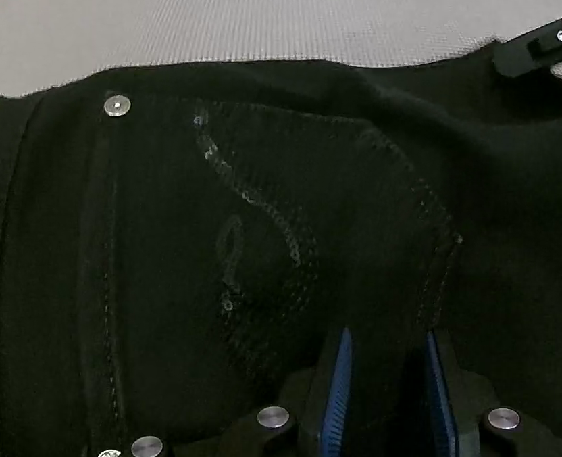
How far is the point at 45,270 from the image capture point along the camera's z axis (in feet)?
0.41

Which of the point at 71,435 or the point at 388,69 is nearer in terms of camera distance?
the point at 71,435

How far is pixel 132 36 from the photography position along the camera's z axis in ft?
0.70

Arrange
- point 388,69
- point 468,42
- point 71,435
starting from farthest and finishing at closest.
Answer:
point 468,42
point 388,69
point 71,435

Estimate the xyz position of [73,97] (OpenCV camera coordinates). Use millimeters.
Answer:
(-85, -50, 145)

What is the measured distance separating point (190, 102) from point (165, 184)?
0.115 feet

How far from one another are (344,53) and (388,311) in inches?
5.54

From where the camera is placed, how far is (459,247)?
0.14 meters

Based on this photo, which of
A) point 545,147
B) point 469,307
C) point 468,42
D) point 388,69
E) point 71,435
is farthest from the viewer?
point 468,42

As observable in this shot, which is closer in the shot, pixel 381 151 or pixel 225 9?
pixel 381 151

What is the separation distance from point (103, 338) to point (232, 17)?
18.5 cm

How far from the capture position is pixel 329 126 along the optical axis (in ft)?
0.50

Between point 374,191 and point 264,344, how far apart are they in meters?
0.07

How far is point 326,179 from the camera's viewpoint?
5.68 inches

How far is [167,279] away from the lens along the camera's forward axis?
0.414ft

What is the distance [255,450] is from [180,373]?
0.05 meters

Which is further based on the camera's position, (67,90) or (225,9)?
(225,9)

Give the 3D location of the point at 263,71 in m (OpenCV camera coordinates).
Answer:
(-0.009, -0.064, 0.165)

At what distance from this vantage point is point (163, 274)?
5.00 inches

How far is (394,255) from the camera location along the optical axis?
0.445 ft

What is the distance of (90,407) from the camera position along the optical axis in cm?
10.8

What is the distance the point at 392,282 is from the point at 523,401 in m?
0.06

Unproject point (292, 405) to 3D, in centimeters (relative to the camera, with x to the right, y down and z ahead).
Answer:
(0.1, 3.8, 8.5)
